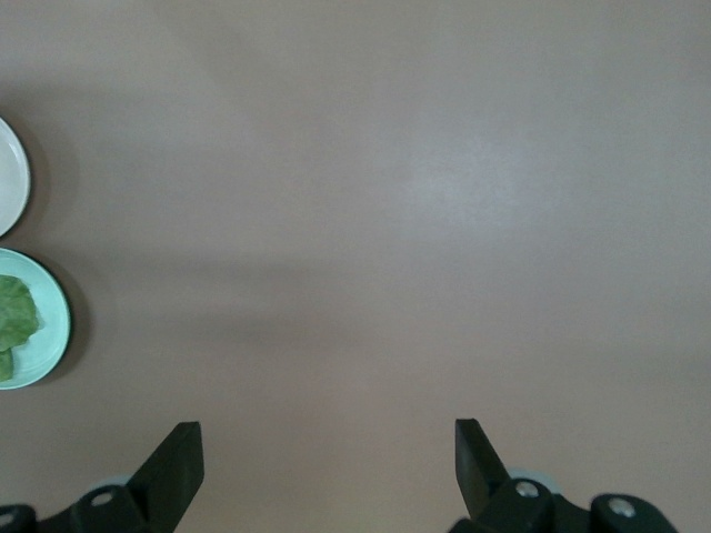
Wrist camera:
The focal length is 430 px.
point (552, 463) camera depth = 24.4 in
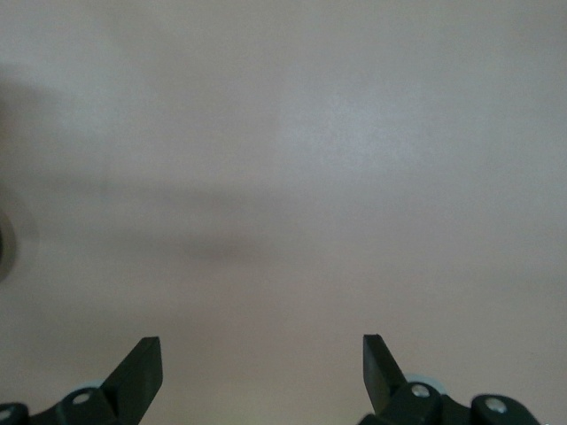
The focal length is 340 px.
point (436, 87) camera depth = 21.2 in
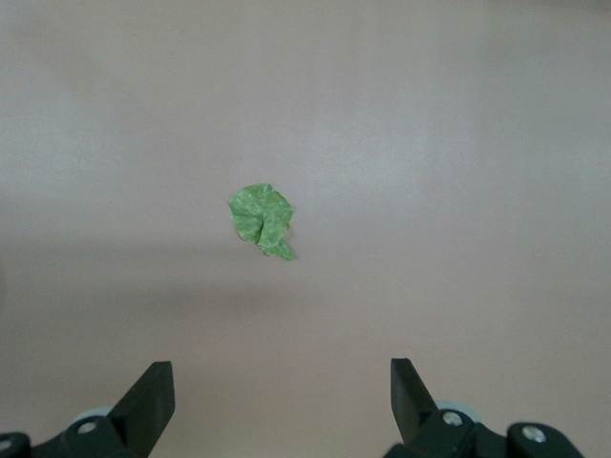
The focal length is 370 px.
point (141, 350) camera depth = 25.8 in
